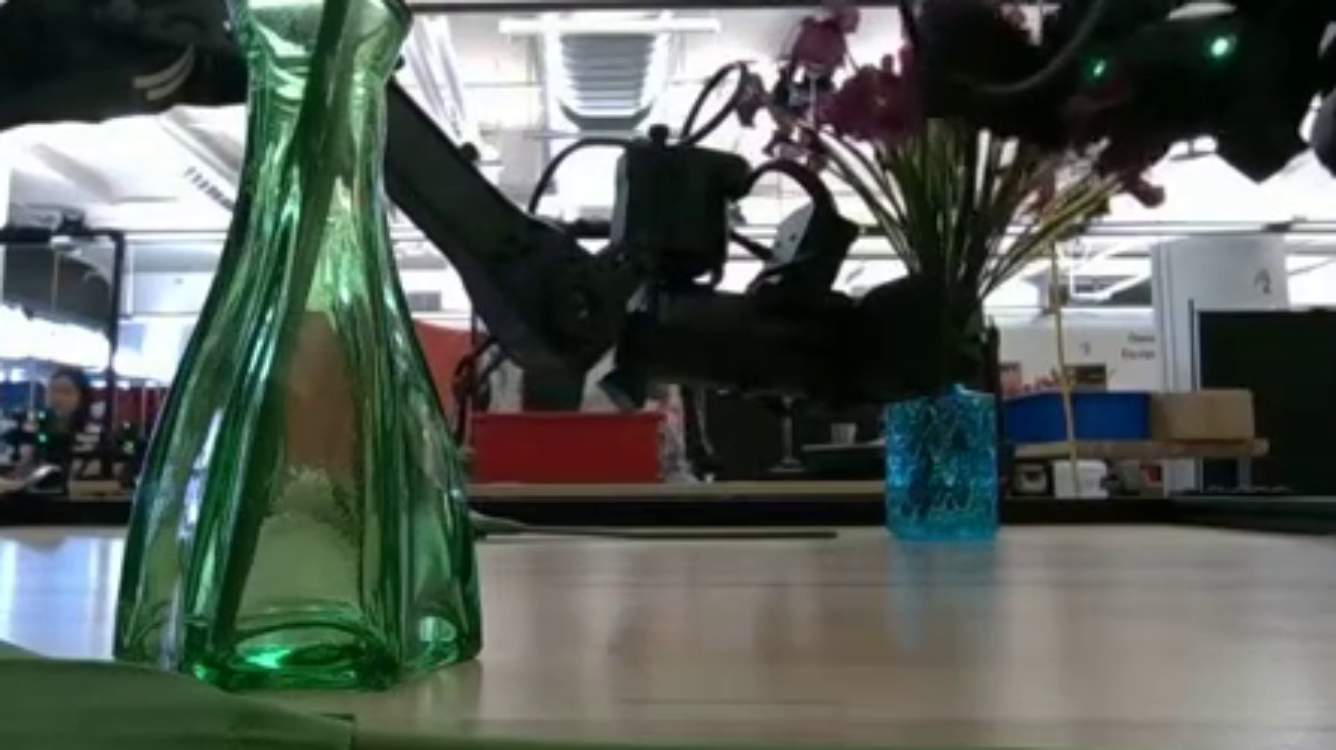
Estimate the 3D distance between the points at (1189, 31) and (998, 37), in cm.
8.4
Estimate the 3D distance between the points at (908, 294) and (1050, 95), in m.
0.136
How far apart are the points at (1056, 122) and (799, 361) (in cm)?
18.1
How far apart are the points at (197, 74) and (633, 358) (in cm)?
27.5
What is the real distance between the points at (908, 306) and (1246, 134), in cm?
15.4
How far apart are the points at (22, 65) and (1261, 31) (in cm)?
53.8
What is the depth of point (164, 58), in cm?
45.1
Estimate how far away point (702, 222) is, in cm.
53.9
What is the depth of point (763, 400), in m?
0.640
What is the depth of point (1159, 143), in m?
0.497
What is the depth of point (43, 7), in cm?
43.2
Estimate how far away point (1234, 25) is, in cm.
42.8
